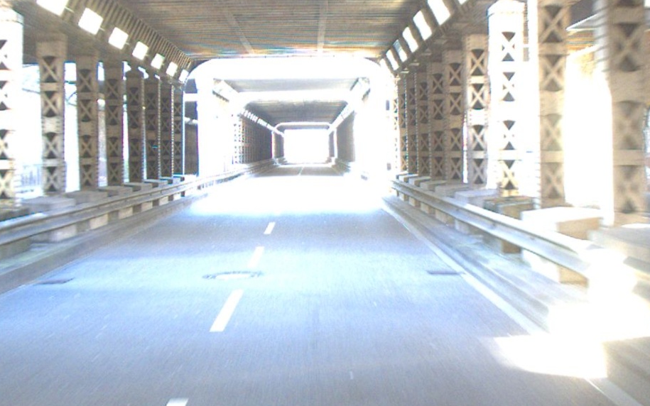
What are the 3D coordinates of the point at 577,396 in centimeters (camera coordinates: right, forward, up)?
(164, 750, -120)

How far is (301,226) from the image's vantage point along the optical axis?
23.6 meters

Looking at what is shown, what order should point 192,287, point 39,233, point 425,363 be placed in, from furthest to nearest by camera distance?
point 39,233 → point 192,287 → point 425,363

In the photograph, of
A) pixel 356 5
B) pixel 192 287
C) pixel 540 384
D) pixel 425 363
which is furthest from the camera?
pixel 356 5

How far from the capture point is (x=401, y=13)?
28.6 metres

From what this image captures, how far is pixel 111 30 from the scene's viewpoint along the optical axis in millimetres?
25111

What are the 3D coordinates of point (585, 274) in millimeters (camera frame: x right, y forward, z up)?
(2734, 12016, -713)

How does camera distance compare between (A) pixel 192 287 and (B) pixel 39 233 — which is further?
(B) pixel 39 233

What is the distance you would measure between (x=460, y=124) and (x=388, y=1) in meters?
3.57

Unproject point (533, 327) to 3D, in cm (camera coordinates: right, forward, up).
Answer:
(189, 1037, -107)

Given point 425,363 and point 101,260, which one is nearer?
point 425,363

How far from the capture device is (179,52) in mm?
37089

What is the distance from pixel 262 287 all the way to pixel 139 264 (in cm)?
400

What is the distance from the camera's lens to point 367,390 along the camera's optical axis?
298 inches

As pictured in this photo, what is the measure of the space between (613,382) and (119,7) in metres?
19.5

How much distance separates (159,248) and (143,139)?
11670mm

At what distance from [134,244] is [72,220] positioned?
123 centimetres

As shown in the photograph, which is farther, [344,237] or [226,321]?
[344,237]

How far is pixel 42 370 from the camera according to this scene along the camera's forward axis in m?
8.57

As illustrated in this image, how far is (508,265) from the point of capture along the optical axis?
537 inches

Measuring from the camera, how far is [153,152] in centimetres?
3417

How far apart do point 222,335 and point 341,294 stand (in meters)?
3.11

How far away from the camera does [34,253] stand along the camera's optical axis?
55.7 ft
